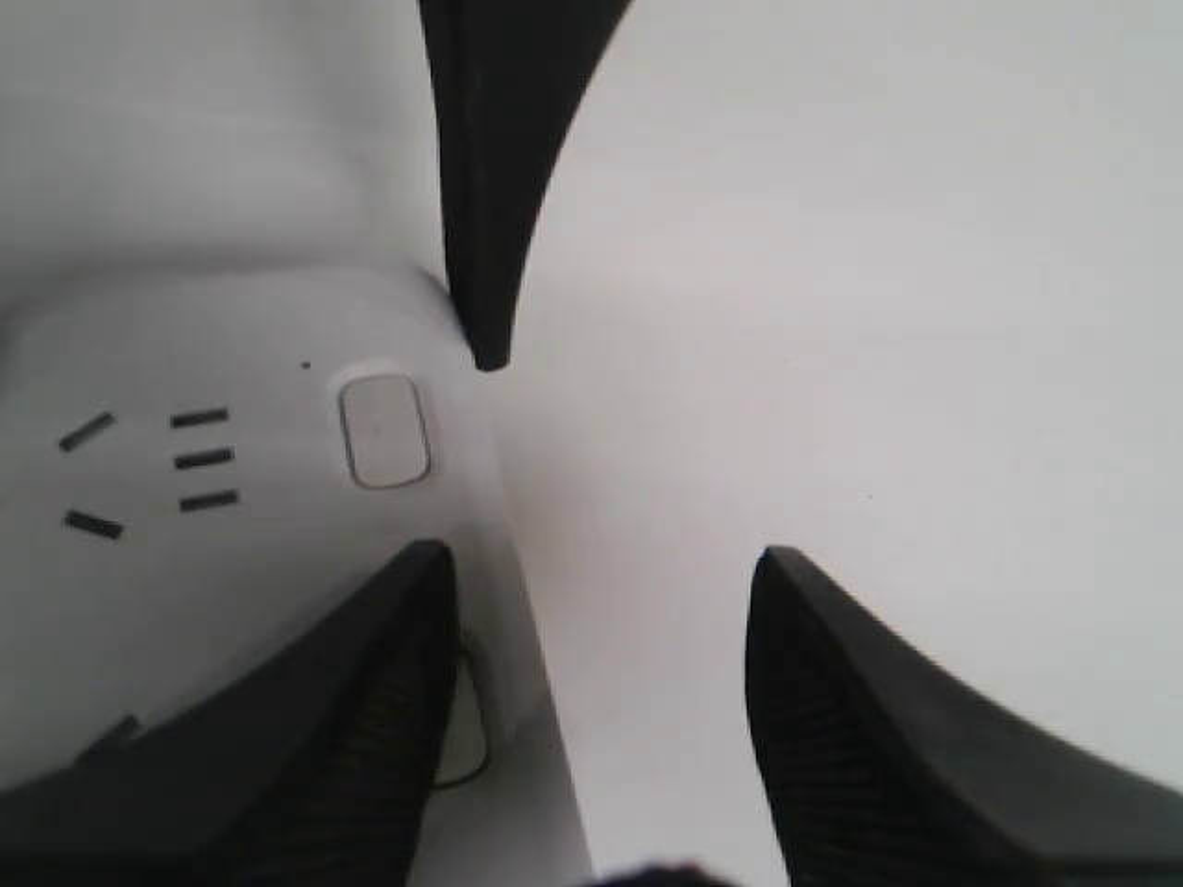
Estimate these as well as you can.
- width of the end switch at (x=383, y=429) in scene (inches): 0.4
- distance from the power strip at (x=222, y=352) to the end switch at (x=383, y=429) (inches): 1.0
- the end switch at (x=383, y=429) len (inches): 0.7
